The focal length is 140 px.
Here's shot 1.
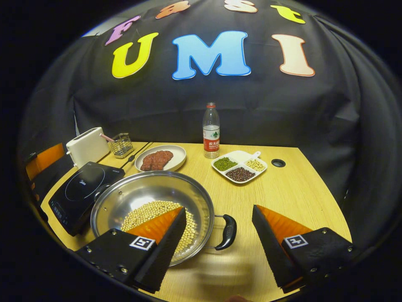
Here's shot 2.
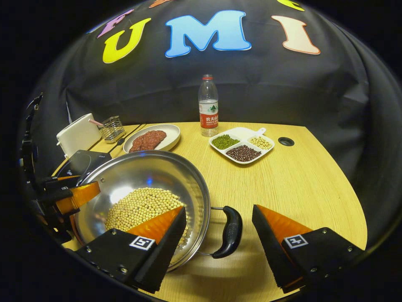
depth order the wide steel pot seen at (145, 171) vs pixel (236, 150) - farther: Pixel (236, 150)
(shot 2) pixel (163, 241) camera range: 0.077m
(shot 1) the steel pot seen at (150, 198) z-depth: 0.310m
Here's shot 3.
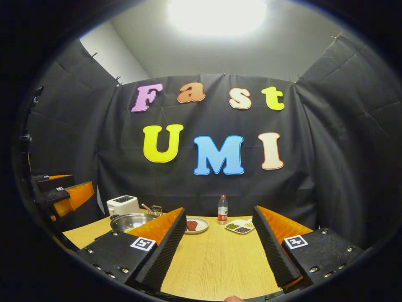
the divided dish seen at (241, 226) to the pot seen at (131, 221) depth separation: 0.135m
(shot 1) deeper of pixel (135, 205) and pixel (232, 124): Pixel (232, 124)
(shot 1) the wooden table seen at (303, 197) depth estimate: 0.260m
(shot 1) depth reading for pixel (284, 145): 0.529m
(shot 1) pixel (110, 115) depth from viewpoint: 0.688m
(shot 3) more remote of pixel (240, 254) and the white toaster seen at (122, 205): The white toaster seen at (122, 205)
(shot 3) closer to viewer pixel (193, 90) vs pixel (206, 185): Pixel (206, 185)
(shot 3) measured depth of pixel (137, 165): 0.977m
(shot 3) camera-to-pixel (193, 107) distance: 1.027m
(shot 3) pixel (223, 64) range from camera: 1.858m
